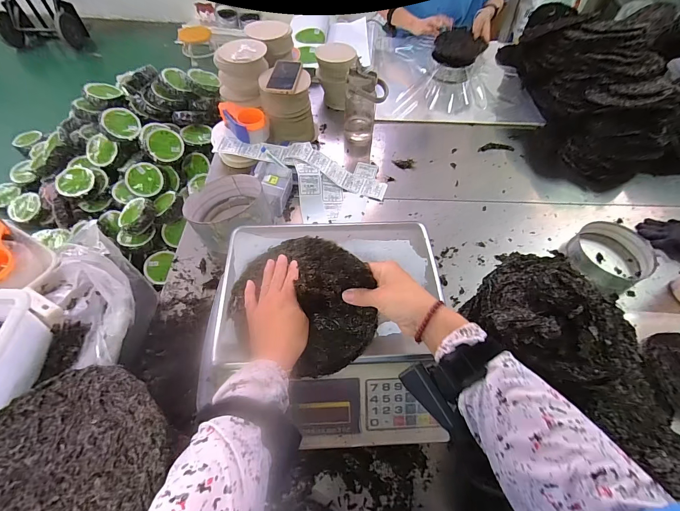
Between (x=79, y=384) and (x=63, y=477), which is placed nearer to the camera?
(x=63, y=477)

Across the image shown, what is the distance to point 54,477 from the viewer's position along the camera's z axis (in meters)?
0.299

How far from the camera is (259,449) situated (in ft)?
0.876

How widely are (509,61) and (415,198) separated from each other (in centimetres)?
101.2

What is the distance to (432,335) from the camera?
1.146 feet

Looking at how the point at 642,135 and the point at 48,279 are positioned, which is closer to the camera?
the point at 48,279

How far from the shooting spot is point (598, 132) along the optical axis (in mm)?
1051

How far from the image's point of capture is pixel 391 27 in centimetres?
150.8

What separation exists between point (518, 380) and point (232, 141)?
978mm

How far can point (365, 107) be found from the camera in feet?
3.615

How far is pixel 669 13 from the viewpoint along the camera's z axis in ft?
4.180

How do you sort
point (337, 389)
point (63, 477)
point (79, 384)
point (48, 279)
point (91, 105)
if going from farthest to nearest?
point (91, 105), point (48, 279), point (337, 389), point (79, 384), point (63, 477)

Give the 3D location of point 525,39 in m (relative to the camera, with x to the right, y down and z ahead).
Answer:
(0.756, -0.878, 1.332)

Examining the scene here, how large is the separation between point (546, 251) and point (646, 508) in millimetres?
796

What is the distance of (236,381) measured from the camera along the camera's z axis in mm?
320

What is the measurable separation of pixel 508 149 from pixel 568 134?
0.229 m

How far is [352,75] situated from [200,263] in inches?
27.74

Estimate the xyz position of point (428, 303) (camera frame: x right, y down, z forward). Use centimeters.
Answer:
(9.5, 5.2, 35.1)

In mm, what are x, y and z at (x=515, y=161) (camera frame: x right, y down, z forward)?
(623, -336, 1164)

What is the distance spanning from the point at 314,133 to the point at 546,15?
47.58 inches

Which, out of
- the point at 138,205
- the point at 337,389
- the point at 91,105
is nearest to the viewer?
the point at 337,389

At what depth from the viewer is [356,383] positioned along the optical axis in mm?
460

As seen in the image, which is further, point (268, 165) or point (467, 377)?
point (268, 165)
